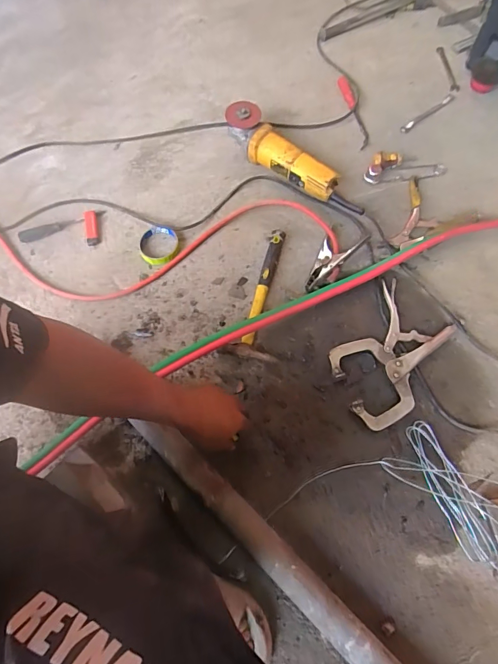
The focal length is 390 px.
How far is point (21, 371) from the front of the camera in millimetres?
302

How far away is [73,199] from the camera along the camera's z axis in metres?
0.872

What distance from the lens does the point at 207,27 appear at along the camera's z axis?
110.5cm

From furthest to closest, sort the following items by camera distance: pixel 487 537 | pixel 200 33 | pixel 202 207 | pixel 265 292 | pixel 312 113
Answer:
1. pixel 200 33
2. pixel 312 113
3. pixel 202 207
4. pixel 265 292
5. pixel 487 537

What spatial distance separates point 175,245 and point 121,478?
1.512ft

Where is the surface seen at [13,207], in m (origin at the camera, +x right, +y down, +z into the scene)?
(-0.516, -0.271, 0.866)

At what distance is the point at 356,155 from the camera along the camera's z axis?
0.884 meters

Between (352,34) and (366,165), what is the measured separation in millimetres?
459

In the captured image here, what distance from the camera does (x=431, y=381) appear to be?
0.686m

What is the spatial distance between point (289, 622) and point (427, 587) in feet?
0.688

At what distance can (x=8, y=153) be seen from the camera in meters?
0.931

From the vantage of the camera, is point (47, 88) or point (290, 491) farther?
point (47, 88)

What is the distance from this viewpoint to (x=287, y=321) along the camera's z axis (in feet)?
2.446

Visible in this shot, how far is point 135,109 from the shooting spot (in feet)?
3.204

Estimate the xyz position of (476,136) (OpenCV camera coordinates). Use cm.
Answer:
(51.3, -44.1, 89.3)

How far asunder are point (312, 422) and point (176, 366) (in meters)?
0.251

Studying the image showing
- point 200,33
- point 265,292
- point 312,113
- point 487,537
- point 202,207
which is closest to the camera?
point 487,537

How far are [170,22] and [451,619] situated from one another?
1482 millimetres

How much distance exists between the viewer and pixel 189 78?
1.016m

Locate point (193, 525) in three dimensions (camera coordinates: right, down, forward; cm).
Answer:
(-8.7, 30.5, 60.8)

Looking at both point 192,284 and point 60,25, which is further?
point 60,25

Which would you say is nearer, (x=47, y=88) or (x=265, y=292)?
(x=265, y=292)

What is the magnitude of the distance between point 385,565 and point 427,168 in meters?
0.792
